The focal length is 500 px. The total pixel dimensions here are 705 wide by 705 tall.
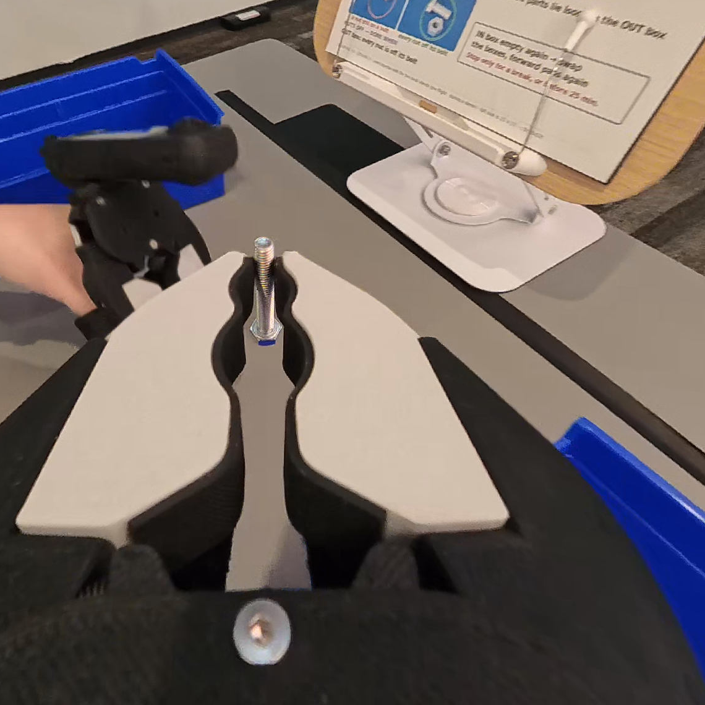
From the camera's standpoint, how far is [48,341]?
1.345 ft

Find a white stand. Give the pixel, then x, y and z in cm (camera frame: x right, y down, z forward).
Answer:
[472, 211], at (11.6, -14.7, 51.3)

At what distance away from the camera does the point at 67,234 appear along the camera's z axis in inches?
11.35

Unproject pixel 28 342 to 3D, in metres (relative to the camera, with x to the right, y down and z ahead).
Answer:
(-0.290, -0.010, 0.407)

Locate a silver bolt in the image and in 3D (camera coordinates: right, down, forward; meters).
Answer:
(262, 291), at (-0.025, -0.018, 0.133)

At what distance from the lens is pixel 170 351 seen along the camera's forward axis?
3.51 inches

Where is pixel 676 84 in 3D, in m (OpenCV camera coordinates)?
(0.175, -0.151, 0.289)

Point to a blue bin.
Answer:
(73, 122)

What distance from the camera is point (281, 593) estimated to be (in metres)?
0.057

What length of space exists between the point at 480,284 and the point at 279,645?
0.434 m

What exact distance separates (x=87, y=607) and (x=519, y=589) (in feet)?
0.158

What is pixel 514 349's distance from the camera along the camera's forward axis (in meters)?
0.428

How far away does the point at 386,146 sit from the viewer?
1.981ft

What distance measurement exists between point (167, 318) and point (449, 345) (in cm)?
35.0

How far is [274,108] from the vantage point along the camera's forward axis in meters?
0.657

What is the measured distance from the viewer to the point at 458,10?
13.89 inches
